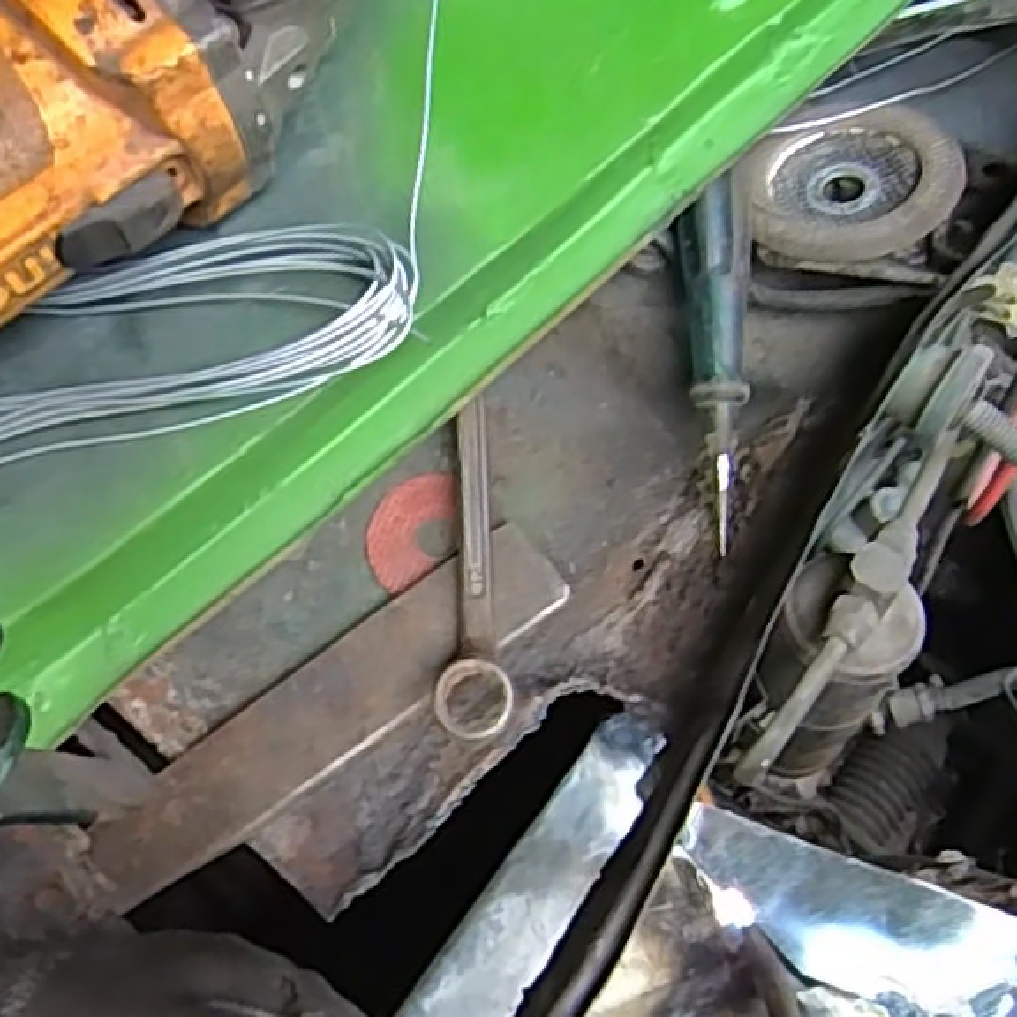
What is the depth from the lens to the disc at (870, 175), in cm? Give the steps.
Opposite edges: (749, 220), (964, 159)
True size across the view ≈ 8.6 cm
Size in the image = √((964 − 749)² + (220 − 159)²) = 223 px
Focal length ≈ 1010 px
Distance = focal length × true size / size in the image = 1010 × 8.6 / 223 = 39.0 cm
